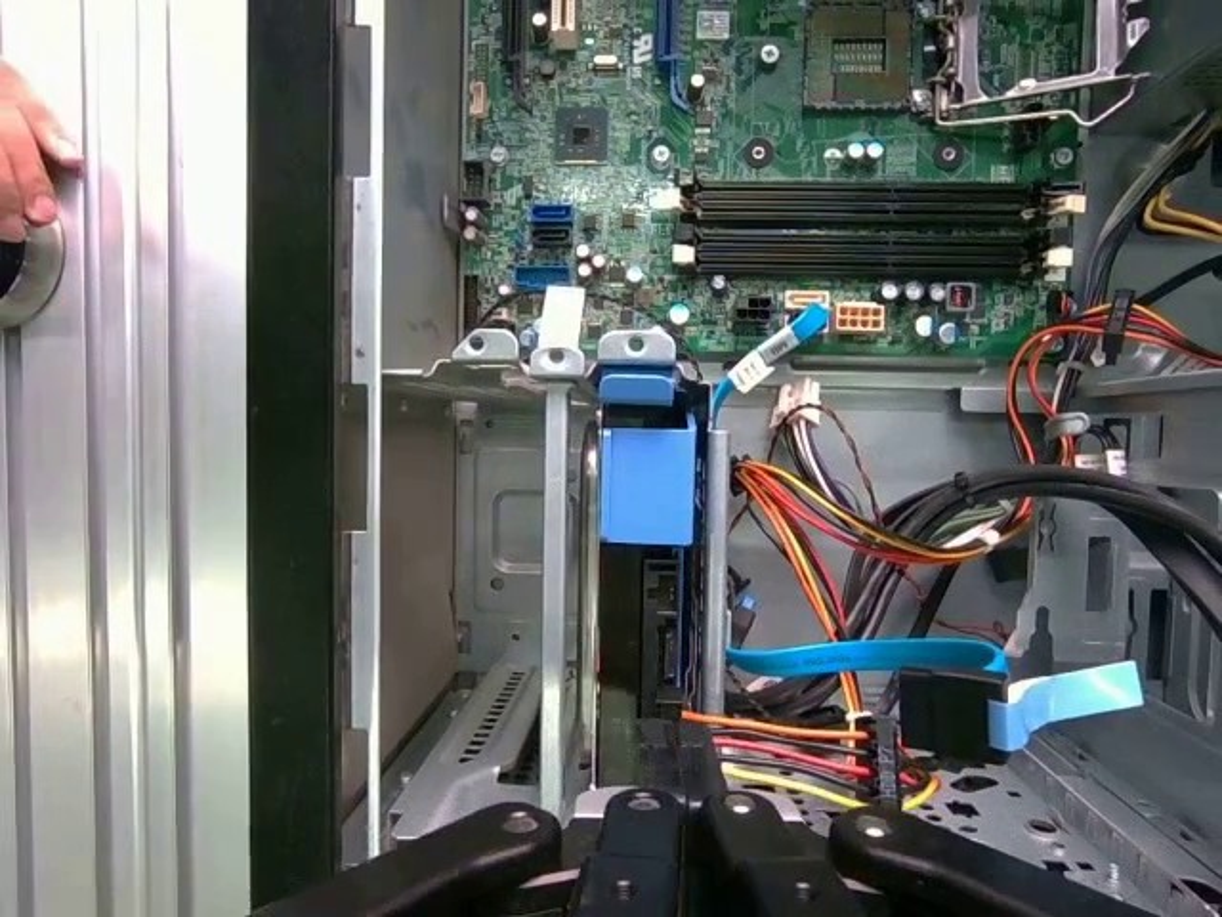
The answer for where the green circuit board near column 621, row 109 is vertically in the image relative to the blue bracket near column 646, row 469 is up.
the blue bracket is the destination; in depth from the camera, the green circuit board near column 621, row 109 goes closer
